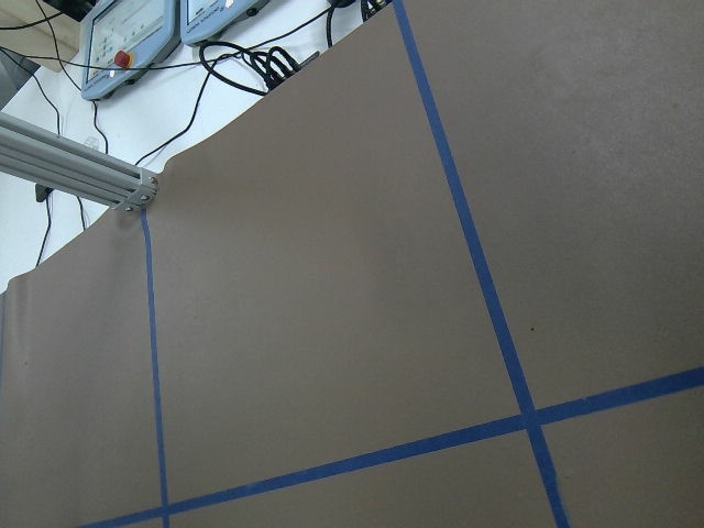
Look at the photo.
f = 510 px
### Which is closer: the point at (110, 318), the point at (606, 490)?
point at (606, 490)

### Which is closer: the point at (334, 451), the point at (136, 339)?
point at (334, 451)

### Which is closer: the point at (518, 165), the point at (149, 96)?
point at (518, 165)

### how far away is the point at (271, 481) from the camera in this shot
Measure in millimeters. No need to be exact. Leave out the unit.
455

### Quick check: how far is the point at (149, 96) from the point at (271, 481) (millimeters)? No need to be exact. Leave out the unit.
750

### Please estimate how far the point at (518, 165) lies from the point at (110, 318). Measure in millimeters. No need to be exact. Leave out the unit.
537

